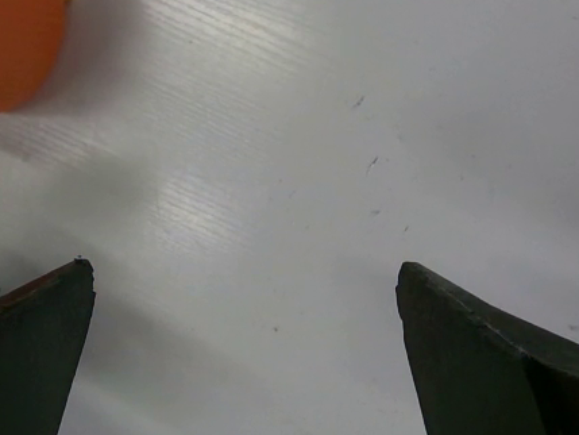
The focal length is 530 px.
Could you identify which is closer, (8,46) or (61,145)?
(8,46)

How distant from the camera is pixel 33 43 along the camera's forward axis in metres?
0.298

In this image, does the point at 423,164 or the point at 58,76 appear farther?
the point at 58,76

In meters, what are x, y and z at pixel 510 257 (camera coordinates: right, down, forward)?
(0.125, 0.022, 0.308)

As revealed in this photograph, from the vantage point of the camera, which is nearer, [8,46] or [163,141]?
[8,46]

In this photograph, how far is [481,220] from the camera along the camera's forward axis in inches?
12.10

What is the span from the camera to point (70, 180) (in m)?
0.358

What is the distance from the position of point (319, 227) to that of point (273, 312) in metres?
0.064

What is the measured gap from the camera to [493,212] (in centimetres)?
30.5

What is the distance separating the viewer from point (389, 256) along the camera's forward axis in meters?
0.322

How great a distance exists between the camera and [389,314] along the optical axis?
1.077 ft

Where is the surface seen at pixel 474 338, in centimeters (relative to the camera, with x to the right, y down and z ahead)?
(3.3, 2.1, 9.6)

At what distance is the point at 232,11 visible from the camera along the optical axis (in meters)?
0.315

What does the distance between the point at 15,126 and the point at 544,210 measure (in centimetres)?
34.3

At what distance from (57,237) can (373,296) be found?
0.221 metres

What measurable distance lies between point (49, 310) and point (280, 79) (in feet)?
0.751

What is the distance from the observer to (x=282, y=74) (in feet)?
1.035
